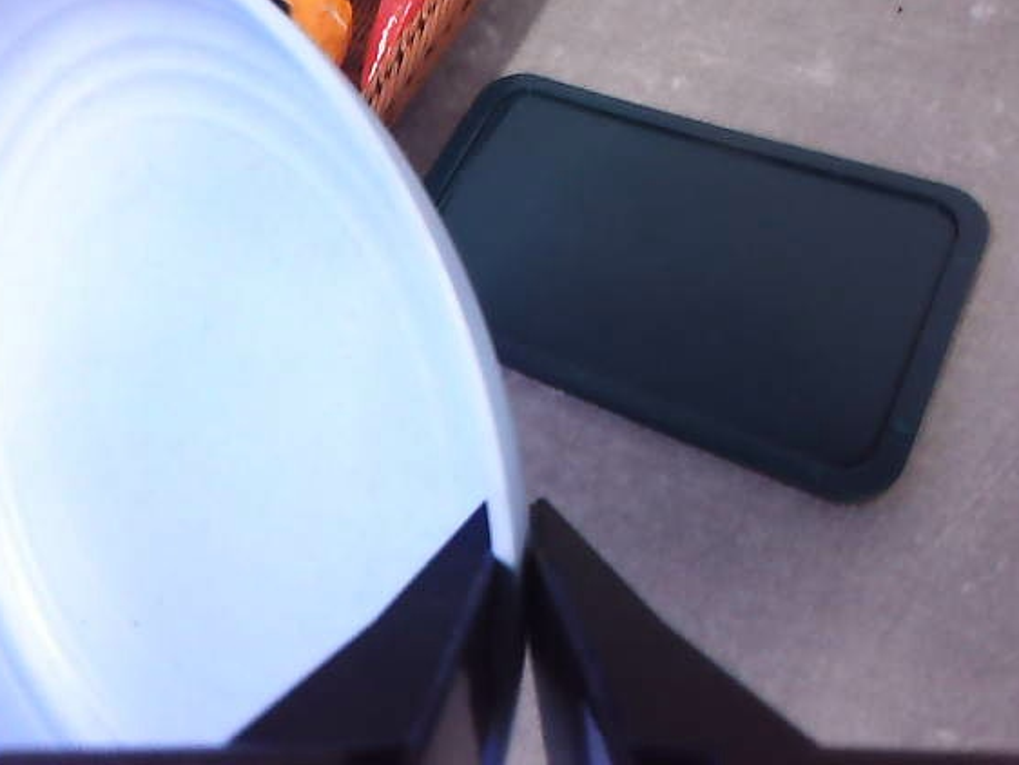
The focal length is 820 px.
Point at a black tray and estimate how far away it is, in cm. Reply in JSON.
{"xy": [753, 294], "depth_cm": 38.4}
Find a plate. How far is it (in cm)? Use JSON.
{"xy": [213, 403], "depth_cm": 16.8}
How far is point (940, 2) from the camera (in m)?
0.441
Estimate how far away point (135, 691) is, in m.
0.184
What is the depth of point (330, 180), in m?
0.142
